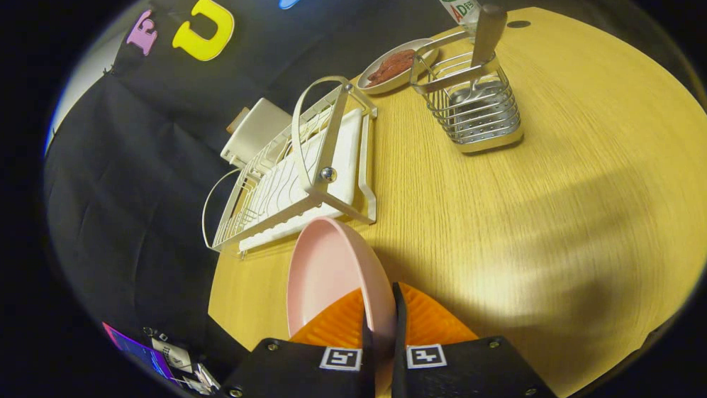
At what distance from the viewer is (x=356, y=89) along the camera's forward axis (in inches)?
14.22

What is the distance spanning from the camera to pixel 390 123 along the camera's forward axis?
0.34m

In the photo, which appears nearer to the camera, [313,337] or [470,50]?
[313,337]

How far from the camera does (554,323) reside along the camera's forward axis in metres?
0.08

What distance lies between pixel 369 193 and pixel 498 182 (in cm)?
14.1

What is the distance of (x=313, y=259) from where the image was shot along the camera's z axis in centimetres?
24.7

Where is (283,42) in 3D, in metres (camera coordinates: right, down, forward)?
(-0.238, -0.538, 0.531)

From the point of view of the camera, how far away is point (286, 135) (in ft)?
1.64

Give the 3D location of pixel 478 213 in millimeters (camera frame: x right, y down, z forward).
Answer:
(99, 14, 166)

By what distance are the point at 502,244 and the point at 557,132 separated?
12.8 centimetres

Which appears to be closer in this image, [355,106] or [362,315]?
[362,315]

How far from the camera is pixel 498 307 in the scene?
0.12 m

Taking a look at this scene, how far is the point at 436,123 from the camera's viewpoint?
26.3 centimetres

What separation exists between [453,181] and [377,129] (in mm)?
202

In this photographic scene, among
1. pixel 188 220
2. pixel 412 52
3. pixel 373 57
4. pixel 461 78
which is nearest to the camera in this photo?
pixel 461 78

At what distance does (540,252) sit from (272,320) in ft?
1.16

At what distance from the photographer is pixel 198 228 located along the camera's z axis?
84.9cm

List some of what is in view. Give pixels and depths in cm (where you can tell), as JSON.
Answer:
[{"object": "plate", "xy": [328, 269]}, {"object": "spoon", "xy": [488, 36]}, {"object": "pale wooden table", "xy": [564, 213], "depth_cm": 11.1}, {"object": "wire basket", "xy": [482, 106]}, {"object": "white dish rack", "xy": [298, 170]}, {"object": "small oval dish", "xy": [392, 68], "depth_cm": 40.2}]
